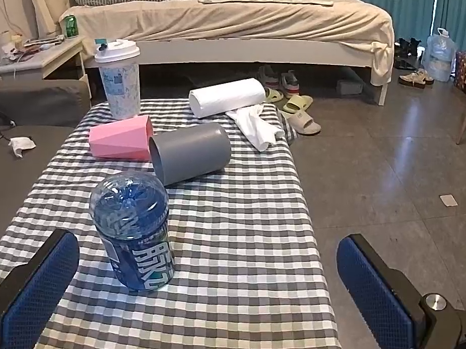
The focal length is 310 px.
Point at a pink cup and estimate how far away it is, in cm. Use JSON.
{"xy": [122, 144], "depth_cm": 45.7}
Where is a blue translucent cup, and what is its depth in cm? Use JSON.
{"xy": [137, 234], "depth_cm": 24.3}
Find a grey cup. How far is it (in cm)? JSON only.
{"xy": [191, 152], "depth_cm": 40.8}
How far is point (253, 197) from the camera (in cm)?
40.3
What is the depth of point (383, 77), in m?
1.616
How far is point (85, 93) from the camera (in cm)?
102.6
